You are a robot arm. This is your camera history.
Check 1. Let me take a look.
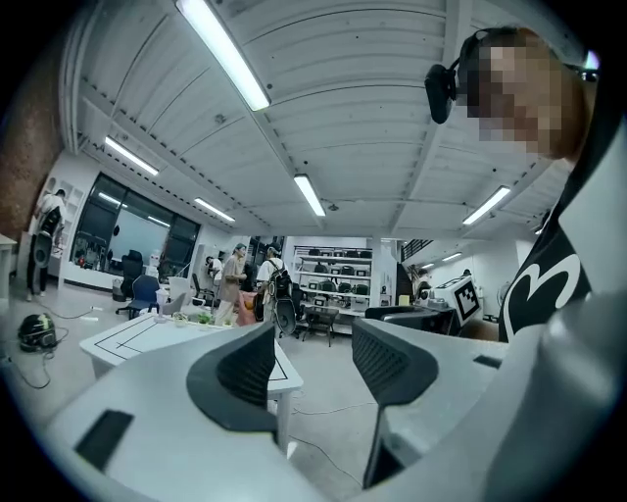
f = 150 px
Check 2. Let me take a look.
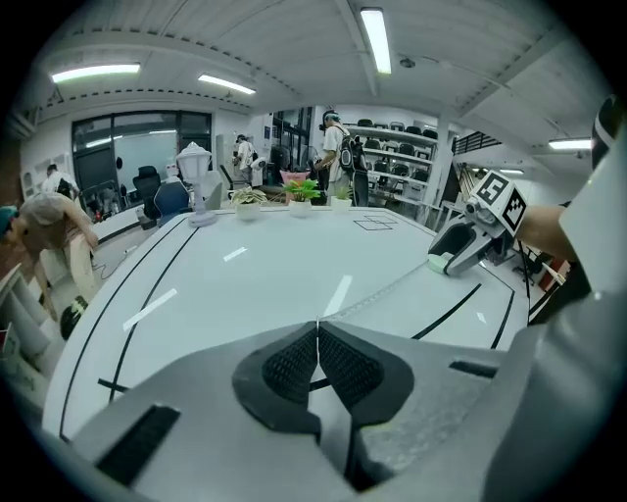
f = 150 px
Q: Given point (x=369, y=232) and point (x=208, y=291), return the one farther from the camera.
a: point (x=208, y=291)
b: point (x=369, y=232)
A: b
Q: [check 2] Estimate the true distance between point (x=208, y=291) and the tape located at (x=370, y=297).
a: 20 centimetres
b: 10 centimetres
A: a
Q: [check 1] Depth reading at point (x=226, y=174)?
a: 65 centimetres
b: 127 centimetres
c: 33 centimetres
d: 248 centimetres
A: d
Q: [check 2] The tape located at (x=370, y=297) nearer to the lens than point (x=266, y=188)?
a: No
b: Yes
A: b
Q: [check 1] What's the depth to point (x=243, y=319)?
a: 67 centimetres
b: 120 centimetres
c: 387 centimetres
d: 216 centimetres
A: d
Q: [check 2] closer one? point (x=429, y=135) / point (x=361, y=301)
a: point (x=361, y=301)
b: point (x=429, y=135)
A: a
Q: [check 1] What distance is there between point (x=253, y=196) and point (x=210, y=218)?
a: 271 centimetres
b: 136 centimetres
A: a
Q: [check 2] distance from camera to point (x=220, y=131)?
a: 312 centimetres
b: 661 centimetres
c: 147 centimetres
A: a
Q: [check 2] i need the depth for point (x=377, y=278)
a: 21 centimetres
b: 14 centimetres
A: a
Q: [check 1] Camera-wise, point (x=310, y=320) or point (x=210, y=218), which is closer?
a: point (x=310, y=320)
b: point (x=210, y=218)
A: a
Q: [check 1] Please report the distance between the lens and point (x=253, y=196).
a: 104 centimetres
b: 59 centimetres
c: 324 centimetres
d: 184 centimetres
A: c
